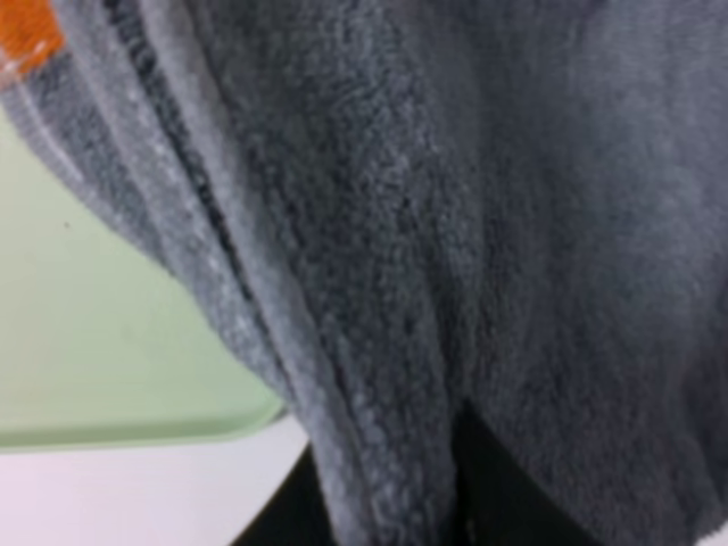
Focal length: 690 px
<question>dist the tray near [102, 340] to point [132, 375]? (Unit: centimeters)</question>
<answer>around 2 cm</answer>
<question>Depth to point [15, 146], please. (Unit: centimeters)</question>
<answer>around 26 cm</answer>
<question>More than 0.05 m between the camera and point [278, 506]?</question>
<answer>yes</answer>
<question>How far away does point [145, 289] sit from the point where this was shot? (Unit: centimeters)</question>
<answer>around 27 cm</answer>
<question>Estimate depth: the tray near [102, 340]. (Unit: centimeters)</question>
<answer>around 28 cm</answer>
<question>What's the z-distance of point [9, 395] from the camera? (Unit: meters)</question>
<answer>around 0.29 m</answer>
